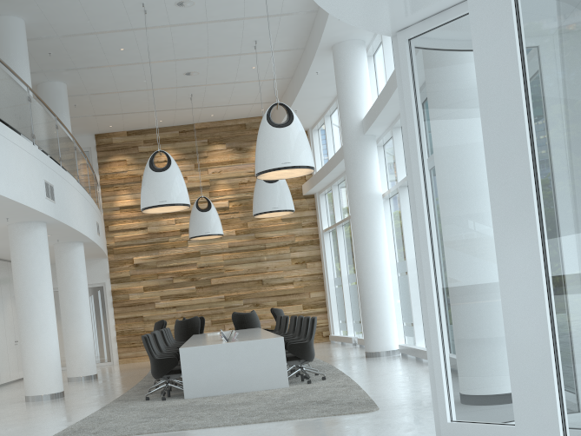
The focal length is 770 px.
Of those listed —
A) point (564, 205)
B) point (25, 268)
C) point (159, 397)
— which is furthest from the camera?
point (25, 268)

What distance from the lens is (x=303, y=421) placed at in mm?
7626

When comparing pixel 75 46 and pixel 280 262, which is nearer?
pixel 75 46

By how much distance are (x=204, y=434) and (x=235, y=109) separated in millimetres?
15170

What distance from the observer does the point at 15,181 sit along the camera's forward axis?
1110 centimetres

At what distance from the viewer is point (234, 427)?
767cm

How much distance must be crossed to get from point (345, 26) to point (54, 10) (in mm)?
5202

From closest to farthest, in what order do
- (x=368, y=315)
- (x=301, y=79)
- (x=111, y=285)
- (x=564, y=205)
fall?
1. (x=564, y=205)
2. (x=368, y=315)
3. (x=301, y=79)
4. (x=111, y=285)

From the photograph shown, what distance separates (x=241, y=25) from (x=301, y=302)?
30.2 ft

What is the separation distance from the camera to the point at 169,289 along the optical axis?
22006 millimetres

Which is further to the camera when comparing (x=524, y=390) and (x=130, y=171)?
(x=130, y=171)

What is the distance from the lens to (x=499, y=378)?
17.5ft

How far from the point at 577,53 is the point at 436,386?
3.49 meters

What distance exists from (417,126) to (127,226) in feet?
56.6

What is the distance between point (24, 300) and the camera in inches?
510

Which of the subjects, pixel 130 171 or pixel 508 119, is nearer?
pixel 508 119

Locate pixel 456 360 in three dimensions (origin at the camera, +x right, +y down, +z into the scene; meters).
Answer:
(1.20, 1.03, 5.59)

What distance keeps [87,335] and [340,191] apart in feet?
25.3

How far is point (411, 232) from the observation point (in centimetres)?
1432

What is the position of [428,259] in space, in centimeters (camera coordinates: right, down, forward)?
(101, 31, 574)

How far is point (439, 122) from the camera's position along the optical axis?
18.8ft

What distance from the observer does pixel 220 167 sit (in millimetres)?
22501

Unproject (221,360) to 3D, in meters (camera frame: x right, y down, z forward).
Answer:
(-0.99, 2.03, 10.79)
